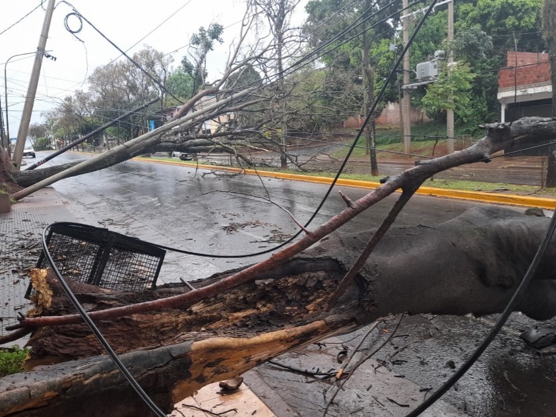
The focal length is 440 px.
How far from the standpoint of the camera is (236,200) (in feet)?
39.5

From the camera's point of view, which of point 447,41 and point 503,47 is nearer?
point 447,41

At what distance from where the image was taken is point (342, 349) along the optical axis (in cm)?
374

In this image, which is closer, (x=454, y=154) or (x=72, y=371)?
(x=72, y=371)

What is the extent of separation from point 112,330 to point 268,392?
1399mm

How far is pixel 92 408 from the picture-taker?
1784 millimetres

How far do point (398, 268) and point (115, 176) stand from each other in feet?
66.5

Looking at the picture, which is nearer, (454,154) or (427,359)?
(454,154)

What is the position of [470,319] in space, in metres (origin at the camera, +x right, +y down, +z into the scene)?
(1.84, 1.06, 4.16)

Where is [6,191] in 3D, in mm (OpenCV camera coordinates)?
(-7837, -504, 12592)

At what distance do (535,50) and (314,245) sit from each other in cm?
2725

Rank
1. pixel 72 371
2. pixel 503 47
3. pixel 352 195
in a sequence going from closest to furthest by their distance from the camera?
1. pixel 72 371
2. pixel 352 195
3. pixel 503 47

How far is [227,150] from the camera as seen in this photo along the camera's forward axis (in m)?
12.7

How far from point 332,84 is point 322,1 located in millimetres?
20993

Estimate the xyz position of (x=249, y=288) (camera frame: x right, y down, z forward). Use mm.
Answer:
(-164, 463, 2516)

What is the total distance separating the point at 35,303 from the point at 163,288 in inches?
26.0

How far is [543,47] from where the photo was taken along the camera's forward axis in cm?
2426

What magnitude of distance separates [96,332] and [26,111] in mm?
12471

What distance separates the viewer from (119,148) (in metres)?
11.4

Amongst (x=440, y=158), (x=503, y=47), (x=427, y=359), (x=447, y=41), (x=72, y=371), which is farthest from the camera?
(x=503, y=47)

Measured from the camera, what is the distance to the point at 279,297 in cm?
253

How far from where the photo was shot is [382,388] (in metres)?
3.12

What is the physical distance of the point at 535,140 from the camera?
275cm
